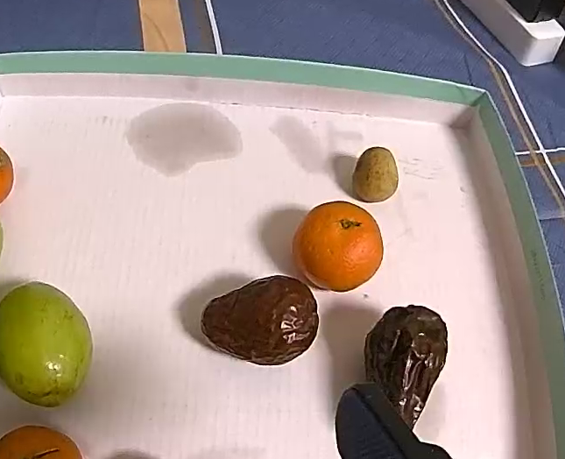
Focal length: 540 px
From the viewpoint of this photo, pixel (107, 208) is 0.241 m away.
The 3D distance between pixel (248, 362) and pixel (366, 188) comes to 0.103 m.
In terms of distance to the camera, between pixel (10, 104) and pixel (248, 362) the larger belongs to pixel (10, 104).
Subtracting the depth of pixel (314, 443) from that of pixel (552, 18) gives 0.165 m.
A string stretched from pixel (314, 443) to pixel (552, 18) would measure 0.361 m.
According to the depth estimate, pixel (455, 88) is 0.293 m from the camera.
